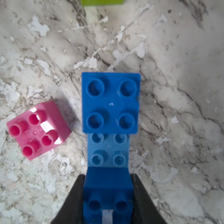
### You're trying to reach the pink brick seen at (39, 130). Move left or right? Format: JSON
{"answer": "left"}

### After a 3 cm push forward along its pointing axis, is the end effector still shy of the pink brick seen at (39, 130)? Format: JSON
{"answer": false}

